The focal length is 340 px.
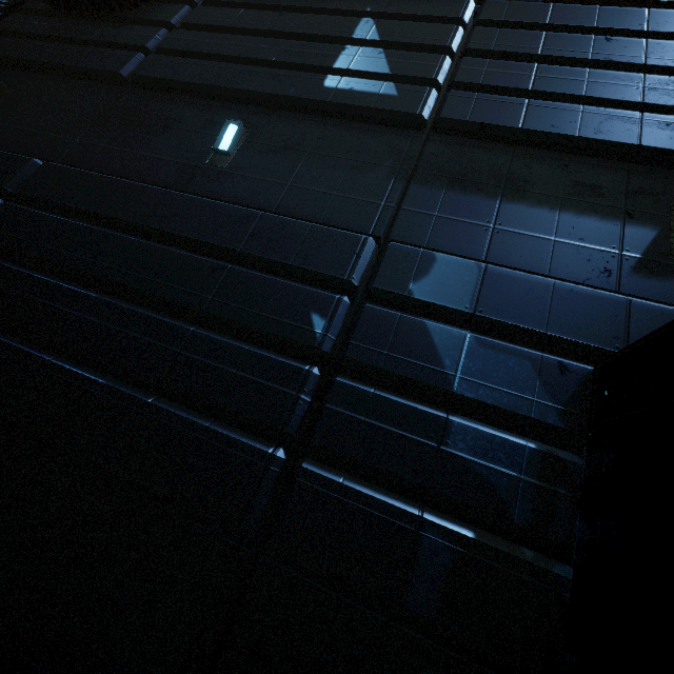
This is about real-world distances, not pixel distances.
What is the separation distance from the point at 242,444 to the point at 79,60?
8.80 metres

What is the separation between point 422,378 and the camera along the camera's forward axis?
349cm

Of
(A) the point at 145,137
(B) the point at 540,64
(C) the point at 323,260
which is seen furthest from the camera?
(A) the point at 145,137

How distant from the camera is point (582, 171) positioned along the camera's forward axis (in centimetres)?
470

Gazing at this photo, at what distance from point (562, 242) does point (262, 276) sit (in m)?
3.80

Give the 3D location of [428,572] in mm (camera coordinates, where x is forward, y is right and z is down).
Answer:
(2811, 760, 1963)

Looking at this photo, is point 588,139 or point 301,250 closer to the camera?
point 301,250

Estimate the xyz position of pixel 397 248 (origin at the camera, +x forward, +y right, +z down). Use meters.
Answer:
(4.20, 0.76, -1.11)

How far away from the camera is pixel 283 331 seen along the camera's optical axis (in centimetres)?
388

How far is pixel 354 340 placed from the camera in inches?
147

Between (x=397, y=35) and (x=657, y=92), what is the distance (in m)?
4.25

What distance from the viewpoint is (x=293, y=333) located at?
3855 millimetres

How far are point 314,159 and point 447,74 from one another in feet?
9.32

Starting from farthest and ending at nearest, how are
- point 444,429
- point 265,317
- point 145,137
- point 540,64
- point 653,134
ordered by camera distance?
point 145,137
point 540,64
point 653,134
point 265,317
point 444,429

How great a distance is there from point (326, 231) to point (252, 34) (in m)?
5.54

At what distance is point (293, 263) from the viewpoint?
4.26m

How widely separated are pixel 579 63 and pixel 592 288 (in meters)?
4.15

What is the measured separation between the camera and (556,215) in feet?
14.5

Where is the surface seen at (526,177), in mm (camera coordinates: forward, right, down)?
(4750, 2664, -2249)

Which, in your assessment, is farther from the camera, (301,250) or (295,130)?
(295,130)

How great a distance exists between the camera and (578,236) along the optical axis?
4.26 meters

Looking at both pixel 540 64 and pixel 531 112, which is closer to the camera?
pixel 531 112

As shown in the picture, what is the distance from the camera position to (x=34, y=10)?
8.22 meters
